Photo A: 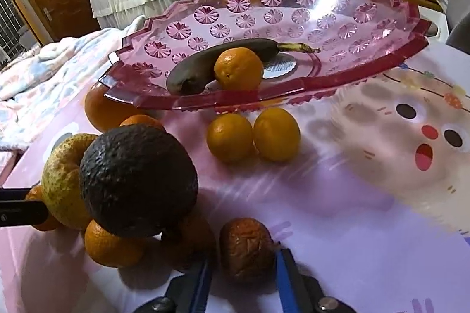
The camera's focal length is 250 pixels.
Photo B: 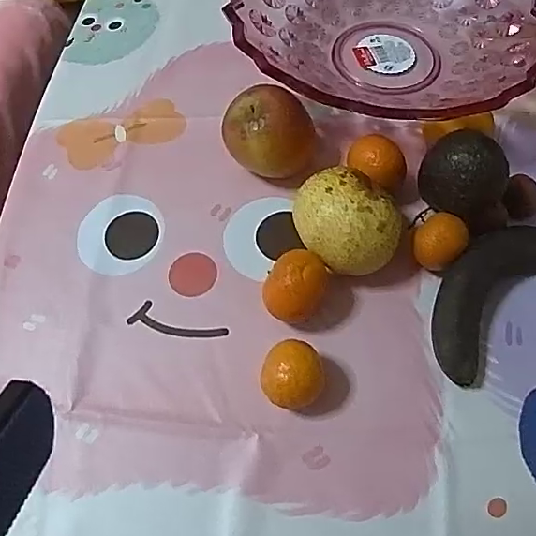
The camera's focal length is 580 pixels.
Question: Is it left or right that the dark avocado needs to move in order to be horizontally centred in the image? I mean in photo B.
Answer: left

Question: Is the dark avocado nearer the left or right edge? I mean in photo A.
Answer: left

